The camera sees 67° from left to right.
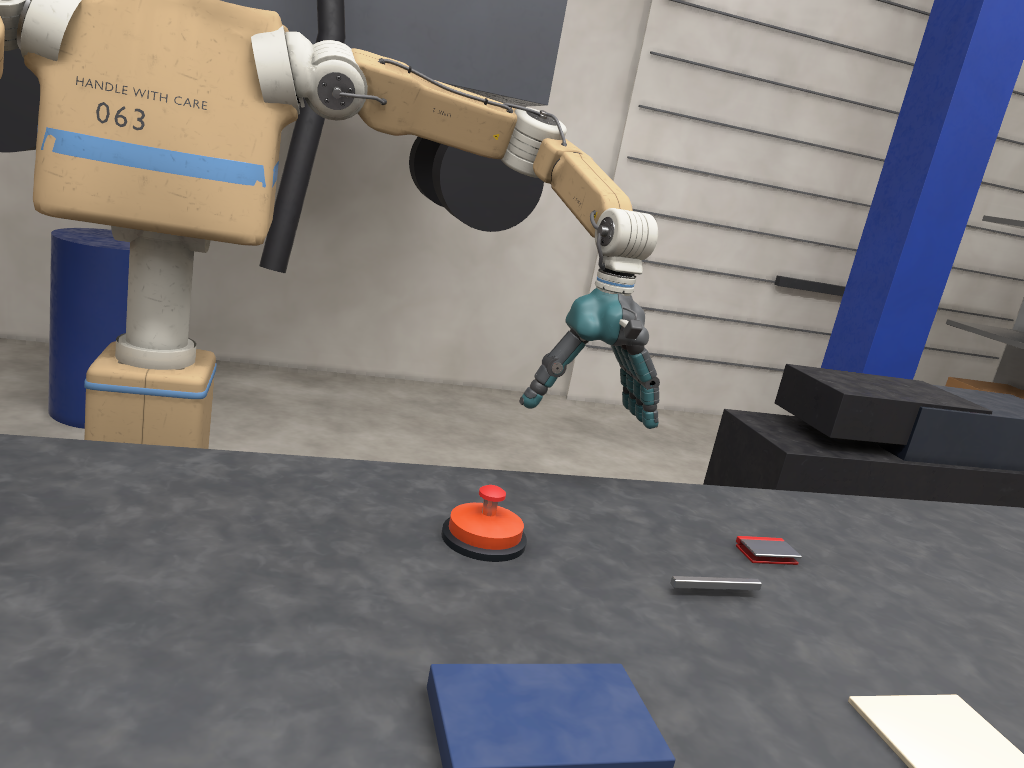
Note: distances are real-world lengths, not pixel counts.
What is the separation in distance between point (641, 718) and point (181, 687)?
41.7 centimetres

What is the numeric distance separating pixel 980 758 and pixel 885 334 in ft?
10.475

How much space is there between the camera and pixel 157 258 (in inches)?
48.85

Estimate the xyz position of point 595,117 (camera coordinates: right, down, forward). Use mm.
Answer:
(470, -1501, 4335)

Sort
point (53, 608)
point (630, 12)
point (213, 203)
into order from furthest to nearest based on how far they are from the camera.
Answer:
point (630, 12) → point (213, 203) → point (53, 608)

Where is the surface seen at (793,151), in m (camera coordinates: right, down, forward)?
(1.687, -1.393, 4.611)

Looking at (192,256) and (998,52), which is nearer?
(192,256)

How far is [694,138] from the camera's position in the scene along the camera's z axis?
443.9 cm

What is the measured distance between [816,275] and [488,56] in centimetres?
311.5

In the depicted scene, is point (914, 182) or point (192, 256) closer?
point (192, 256)

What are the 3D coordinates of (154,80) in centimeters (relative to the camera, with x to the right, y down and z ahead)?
(-51.8, -44.0, 111.6)

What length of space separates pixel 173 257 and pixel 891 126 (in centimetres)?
470.3

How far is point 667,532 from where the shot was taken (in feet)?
3.856

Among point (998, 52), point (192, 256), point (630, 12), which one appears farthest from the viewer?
point (630, 12)

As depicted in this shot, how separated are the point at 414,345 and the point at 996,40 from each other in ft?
10.376

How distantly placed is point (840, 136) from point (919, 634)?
431.8 cm

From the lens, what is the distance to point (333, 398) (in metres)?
4.017

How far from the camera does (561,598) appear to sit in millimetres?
940

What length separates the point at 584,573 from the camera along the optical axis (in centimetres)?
100.9

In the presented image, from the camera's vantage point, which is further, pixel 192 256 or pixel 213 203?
pixel 192 256

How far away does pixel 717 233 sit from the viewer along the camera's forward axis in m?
4.663

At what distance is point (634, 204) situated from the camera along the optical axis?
4.479 m

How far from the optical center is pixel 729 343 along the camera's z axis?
16.161ft
